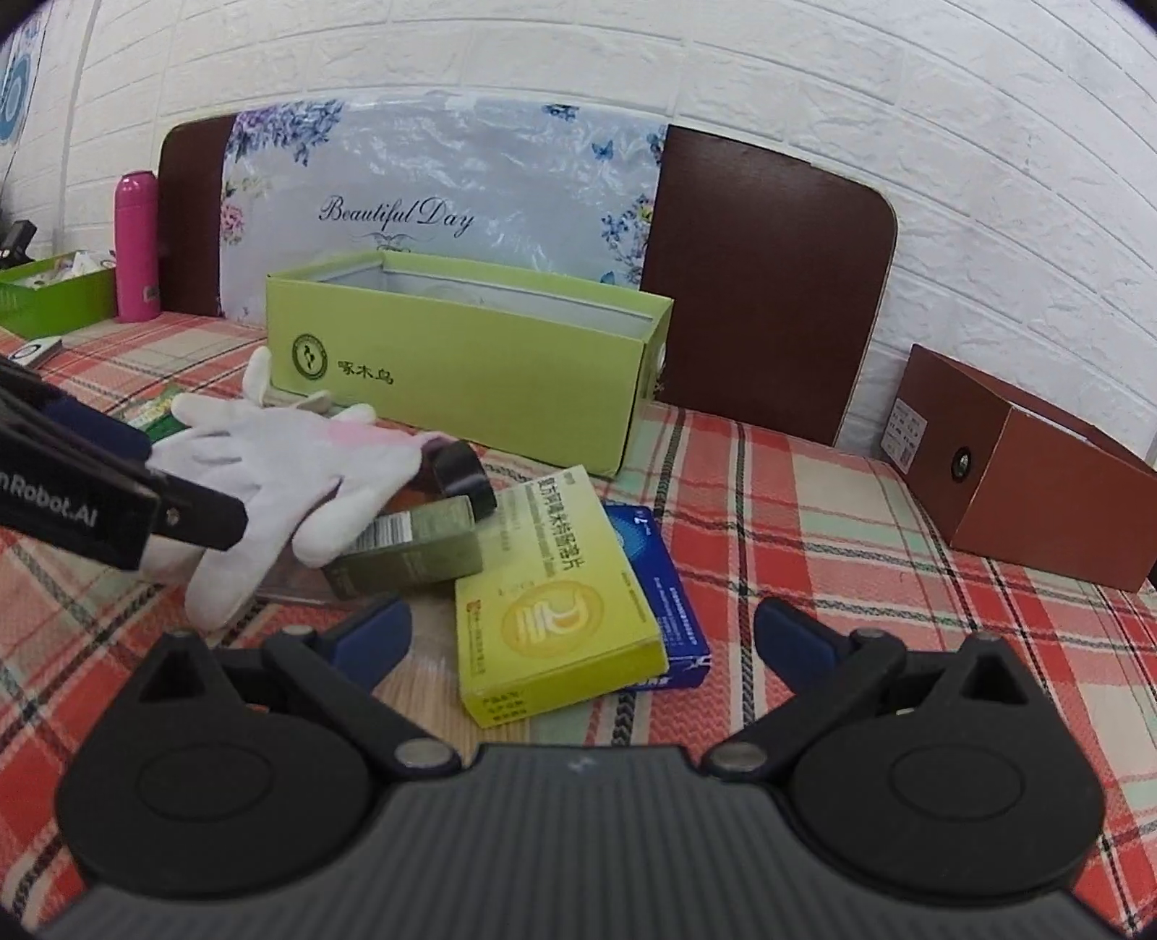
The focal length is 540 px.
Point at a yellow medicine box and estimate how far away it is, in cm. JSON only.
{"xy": [557, 615], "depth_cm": 17.7}
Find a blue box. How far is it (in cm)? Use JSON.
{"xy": [666, 579], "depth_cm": 23.2}
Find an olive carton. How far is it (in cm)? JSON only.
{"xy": [413, 550], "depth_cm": 19.1}
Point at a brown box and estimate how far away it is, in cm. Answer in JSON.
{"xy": [1027, 485], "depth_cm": 28.0}
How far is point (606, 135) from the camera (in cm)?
39.2
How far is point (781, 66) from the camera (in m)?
0.352
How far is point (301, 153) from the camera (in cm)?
43.3
